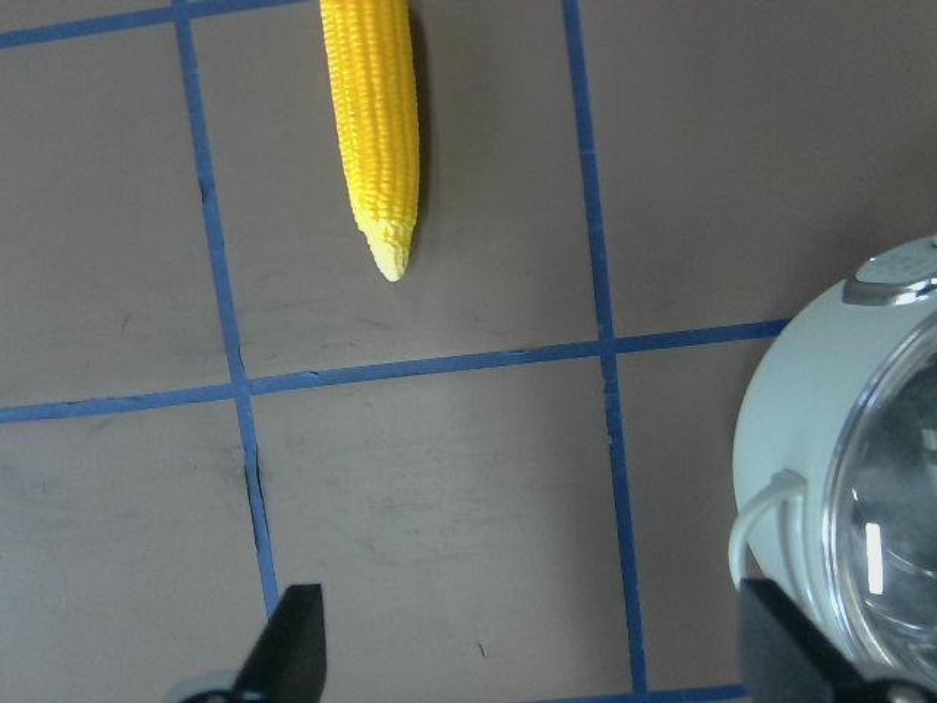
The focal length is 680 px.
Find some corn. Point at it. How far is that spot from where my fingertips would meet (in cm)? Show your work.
Where the fingertips would meet: pixel (524, 597), depth: about 16.0 cm
Corn: pixel (369, 50), depth: about 37.7 cm
Ahead = object depth - fingertip depth = 37.7 - 16.0 = 21.7 cm
Right of the fingertips: about -7.0 cm
Down from the fingertips: about -22.6 cm
Straight-line distance = sqrt(ahead^2 + right^2 + down^2) = sqrt(21.7^2 + (-7.0)^2 + (-22.6)^2) = 32.1 cm
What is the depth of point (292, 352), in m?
0.437
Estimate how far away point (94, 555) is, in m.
0.457
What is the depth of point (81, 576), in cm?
45.9
